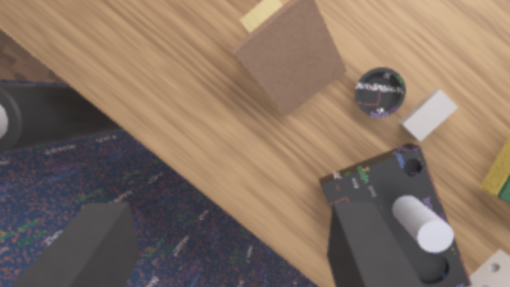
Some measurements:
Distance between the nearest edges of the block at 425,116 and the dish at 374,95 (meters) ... 0.015
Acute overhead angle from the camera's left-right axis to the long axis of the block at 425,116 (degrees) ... 47
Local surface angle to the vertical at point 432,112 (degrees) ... 89
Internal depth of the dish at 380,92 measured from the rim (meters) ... 0.011
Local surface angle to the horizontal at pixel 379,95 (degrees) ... 0
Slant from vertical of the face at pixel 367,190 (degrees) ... 90
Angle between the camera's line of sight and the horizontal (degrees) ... 79
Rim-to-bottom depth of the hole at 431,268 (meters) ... 0.008
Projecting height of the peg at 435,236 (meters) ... 0.069
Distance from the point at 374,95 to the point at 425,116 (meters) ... 0.058
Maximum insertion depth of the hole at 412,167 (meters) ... 0.011
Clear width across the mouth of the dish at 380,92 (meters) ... 0.046
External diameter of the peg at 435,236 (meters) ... 0.031
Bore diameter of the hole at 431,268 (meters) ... 0.040
